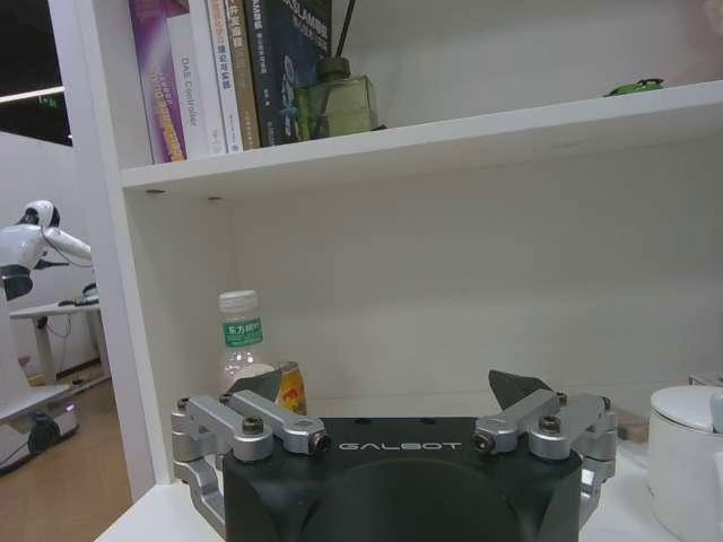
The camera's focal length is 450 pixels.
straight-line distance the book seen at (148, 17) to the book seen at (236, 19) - 0.11m
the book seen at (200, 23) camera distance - 0.48m
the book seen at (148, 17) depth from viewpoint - 0.49m
